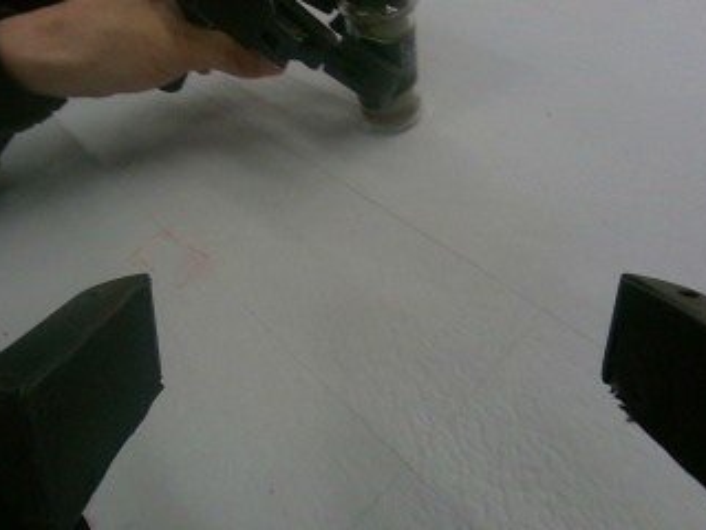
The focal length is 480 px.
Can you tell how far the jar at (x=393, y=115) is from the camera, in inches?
11.4 in.
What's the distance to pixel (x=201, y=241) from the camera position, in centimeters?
27.5 cm.
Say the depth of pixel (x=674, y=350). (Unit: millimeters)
81 mm.
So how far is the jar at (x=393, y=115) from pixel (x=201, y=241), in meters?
0.137 m.
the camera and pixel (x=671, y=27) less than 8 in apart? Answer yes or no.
No.
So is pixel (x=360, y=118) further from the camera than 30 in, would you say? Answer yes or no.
No.
